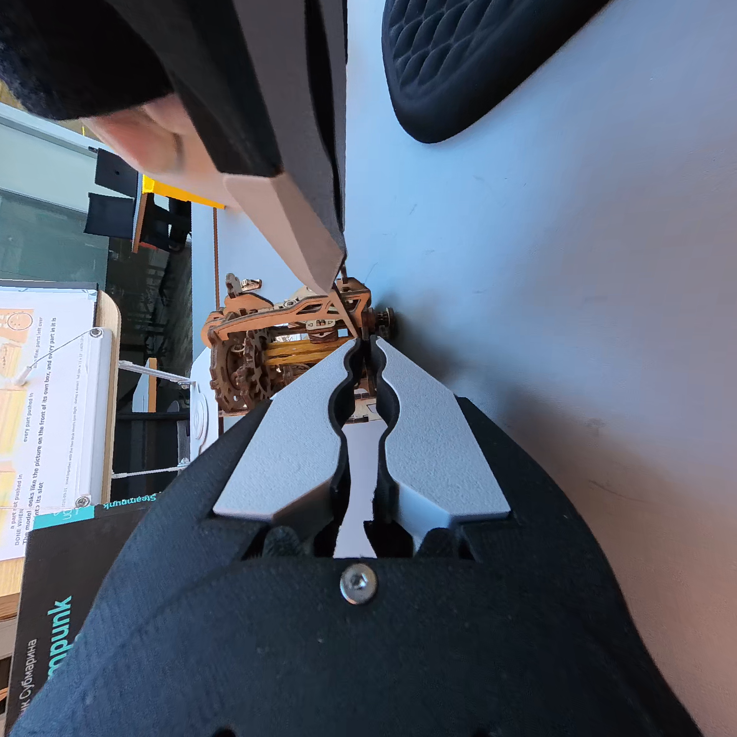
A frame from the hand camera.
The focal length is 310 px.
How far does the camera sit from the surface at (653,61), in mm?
103 millimeters
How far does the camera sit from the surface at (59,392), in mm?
351 millimeters
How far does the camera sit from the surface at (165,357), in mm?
4707 millimeters
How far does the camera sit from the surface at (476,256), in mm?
149 millimeters
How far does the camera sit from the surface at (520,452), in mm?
77 millimeters
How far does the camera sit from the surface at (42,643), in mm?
231 millimeters
